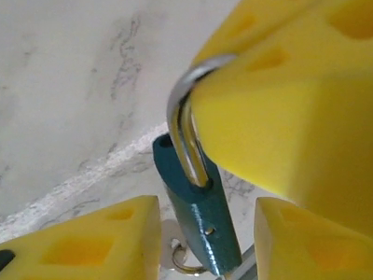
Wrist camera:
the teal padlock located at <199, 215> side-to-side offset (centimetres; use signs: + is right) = -0.2
